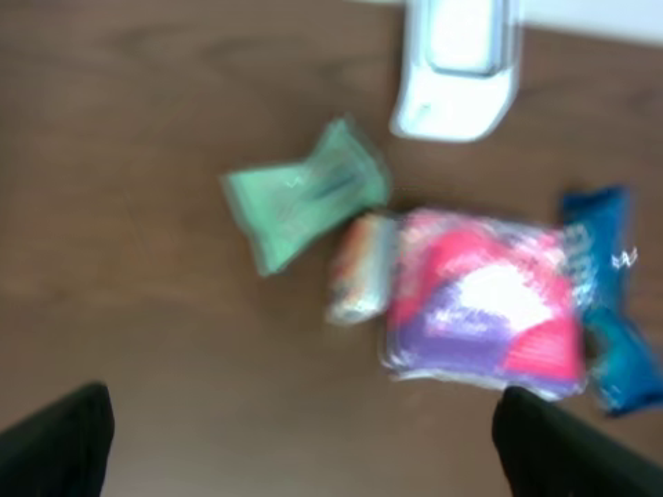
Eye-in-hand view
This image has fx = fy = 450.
Find the distance between the blue packet at (600, 262) and the camera.
Answer: 37.6 cm
How much further along its pointing direction must the tool tip go to reach the level of the pale green packet at (293, 199)?
Answer: 26.1 cm
how much do we shift the wrist sideways to center the fingers on the blue packet at (600, 262)
Answer: right: 25.2 cm
